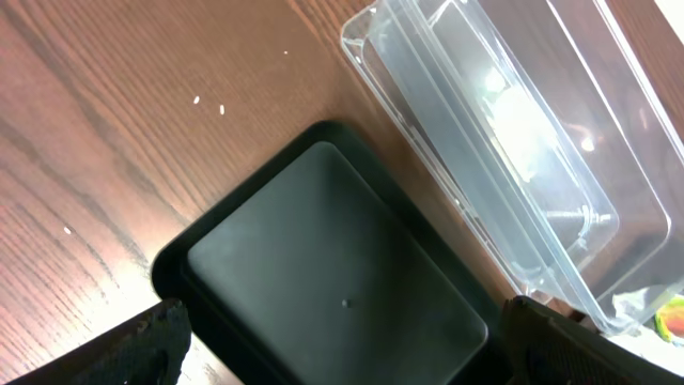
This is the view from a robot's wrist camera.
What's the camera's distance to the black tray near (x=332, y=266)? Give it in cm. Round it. Its depth is about 30 centimeters.
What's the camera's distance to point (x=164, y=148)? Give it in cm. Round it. Its depth is about 28 centimeters.
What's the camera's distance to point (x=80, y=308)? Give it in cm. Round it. Its depth is about 27 centimeters.
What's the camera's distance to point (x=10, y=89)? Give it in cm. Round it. Its depth is about 27 centimeters.
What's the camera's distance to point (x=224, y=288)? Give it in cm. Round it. Its depth is about 29 centimeters.
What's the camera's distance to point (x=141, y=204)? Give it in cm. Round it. Its depth is about 28 centimeters.
